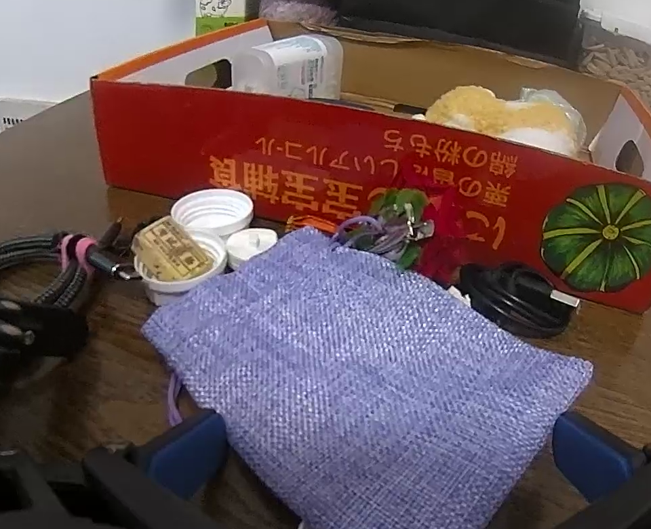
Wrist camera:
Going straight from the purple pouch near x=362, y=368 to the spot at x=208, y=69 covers 29.4 cm.
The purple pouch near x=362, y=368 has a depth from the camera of 14.9 cm.
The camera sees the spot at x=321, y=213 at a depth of 25.4 cm.
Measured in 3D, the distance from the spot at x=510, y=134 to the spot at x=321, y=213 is 12.3 cm.
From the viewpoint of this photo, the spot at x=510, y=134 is 27.6 cm away.
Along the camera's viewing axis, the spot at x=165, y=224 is 21.9 cm out.
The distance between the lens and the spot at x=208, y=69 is 35.9 cm.
